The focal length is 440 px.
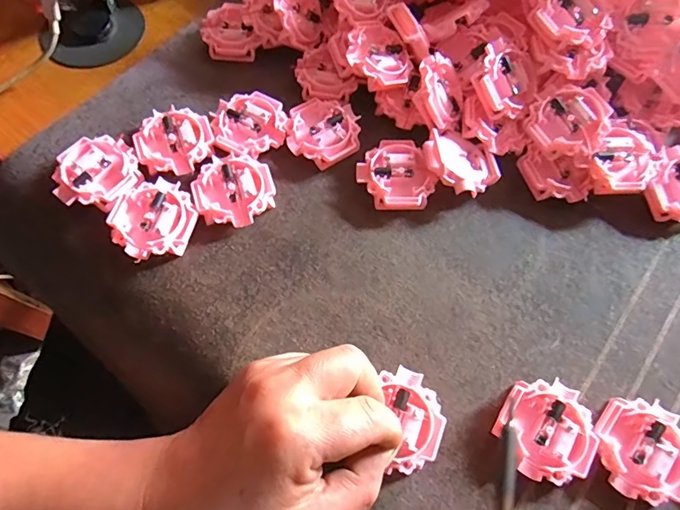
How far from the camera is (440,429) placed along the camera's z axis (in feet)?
0.811

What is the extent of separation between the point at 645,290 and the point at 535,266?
0.074 meters

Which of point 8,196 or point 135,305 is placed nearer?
point 135,305

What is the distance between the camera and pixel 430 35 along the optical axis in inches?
13.06

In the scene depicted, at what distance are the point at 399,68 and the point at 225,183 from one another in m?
0.154

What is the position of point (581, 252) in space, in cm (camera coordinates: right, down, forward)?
(16.7, -0.1, 30.8)

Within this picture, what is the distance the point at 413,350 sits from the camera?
0.276 m

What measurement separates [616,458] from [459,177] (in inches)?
7.37

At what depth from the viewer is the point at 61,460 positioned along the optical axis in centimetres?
23.0

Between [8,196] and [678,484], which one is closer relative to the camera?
[678,484]

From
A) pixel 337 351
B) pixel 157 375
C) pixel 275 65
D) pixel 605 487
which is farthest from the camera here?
pixel 275 65

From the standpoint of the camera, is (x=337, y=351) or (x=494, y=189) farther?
(x=494, y=189)

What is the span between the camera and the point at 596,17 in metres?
0.309

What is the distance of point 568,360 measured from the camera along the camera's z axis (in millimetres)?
279

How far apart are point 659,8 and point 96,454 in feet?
1.473

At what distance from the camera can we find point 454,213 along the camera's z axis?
0.313 m

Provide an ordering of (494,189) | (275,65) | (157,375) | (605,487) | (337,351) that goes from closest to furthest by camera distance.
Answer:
(337,351) < (605,487) < (157,375) < (494,189) < (275,65)

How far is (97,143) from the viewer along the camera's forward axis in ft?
1.002

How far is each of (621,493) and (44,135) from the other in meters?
0.435

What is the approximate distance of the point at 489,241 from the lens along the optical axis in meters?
0.306

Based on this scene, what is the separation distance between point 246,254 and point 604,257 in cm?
24.5

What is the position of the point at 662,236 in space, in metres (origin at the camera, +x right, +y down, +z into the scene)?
(0.230, -0.013, 0.317)

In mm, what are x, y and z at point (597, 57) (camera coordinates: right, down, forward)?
(180, -138, 310)
